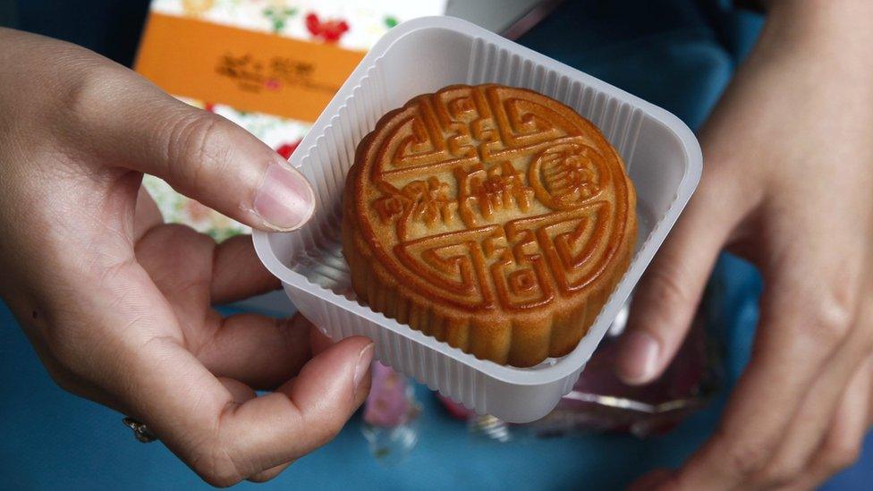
Question: The golden brown mooncake near column 487, row 222 — depth?
Answer: Approximately 268 mm.

Question: In the real world, how wide is the golden brown mooncake near column 487, row 222?
Answer: Approximately 65 mm.

Question: Camera distance of the square plastic container?
Answer: Approximately 307 mm.

Question: Estimate the square plastic container's real width, not how big it looks in the image.
Answer: Approximately 94 mm.

